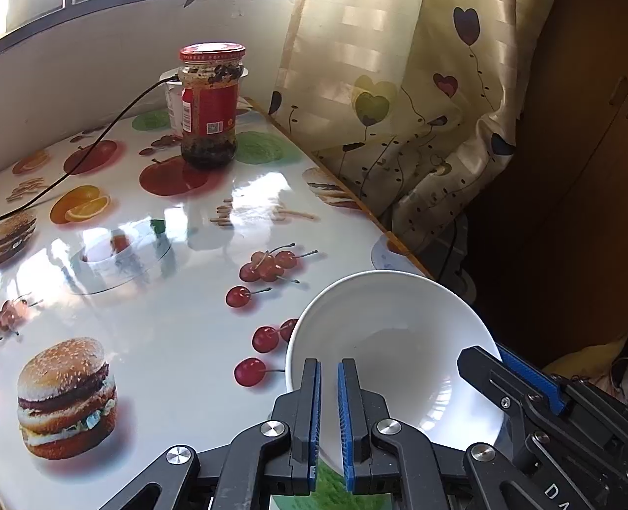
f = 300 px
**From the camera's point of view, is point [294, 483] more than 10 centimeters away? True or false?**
False.

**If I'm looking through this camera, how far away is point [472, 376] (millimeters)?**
About 129 millimeters.

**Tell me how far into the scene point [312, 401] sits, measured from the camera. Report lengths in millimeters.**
About 87 millimeters.

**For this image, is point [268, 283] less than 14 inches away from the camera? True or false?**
True.

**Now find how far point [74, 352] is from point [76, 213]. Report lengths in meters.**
About 0.161 meters.

